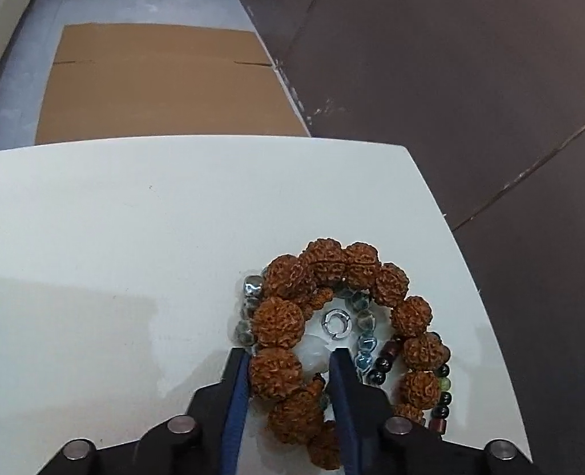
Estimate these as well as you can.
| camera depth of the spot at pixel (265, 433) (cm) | 11.5 |
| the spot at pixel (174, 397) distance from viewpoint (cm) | 10.9 |
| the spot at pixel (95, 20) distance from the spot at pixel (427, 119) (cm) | 106.7 |
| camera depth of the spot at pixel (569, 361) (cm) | 38.7 |
